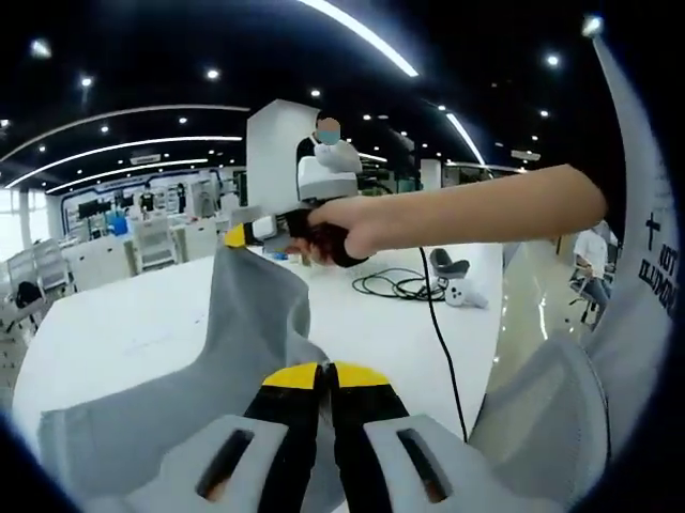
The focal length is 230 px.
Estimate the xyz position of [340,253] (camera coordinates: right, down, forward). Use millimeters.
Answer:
(6, -7, 249)

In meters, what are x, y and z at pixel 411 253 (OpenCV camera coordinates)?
(0.381, -0.031, 1.093)

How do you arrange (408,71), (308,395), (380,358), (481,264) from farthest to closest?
(408,71) → (481,264) → (380,358) → (308,395)

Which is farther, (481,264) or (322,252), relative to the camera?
(481,264)

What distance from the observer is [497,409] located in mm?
223

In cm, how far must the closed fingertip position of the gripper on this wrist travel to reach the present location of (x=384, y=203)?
13.4

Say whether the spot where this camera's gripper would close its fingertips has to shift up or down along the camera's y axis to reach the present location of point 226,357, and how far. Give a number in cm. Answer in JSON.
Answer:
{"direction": "down", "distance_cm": 11.6}

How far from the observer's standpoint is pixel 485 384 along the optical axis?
29.4 centimetres

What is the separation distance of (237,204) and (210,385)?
10.691 feet

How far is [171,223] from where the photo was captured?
7.950ft

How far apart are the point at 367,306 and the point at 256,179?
12.029 ft

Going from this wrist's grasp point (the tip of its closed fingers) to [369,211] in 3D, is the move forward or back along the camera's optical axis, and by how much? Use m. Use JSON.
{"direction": "forward", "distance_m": 0.078}

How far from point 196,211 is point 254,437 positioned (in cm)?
371.0

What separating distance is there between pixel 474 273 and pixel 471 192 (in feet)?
2.69

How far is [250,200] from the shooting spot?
3.75 metres

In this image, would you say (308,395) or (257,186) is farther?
(257,186)

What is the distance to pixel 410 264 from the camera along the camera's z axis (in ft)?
3.08

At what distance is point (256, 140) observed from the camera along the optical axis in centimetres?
345.9

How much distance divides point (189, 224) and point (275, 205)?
1.41 metres

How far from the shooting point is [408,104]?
323.0 cm

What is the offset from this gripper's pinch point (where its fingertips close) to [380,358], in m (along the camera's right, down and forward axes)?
(0.089, 0.138, 0.275)

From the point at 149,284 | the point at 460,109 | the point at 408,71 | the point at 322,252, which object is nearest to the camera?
the point at 322,252

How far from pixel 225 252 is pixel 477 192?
301 mm

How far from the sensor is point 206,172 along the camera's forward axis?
5442 mm

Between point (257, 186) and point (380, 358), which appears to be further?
point (257, 186)

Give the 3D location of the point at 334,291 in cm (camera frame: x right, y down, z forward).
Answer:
(-0.3, 9.5, 69.1)

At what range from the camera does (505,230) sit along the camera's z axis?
0.511 ft
